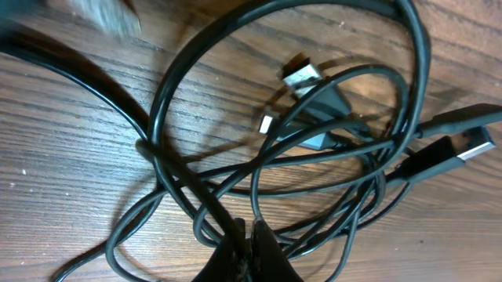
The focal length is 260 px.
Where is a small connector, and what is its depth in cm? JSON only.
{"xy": [445, 155], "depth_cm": 12.1}
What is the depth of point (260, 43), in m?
0.09
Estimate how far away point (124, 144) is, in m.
0.11
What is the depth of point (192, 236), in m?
0.16
